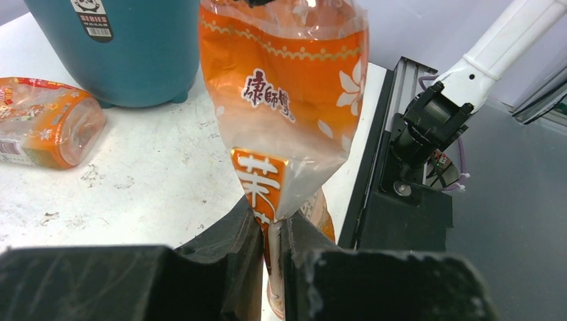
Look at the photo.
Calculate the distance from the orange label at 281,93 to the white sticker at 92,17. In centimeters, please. That's roughly 34.4 centimeters.
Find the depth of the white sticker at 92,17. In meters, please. Maybe 0.316 meters.
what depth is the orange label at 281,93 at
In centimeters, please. It's roughly 8.3 centimeters from the lens.
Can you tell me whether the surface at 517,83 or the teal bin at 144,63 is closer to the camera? It's the teal bin at 144,63.
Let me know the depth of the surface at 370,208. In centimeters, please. About 44.4 centimeters.
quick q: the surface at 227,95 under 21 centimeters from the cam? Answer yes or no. yes
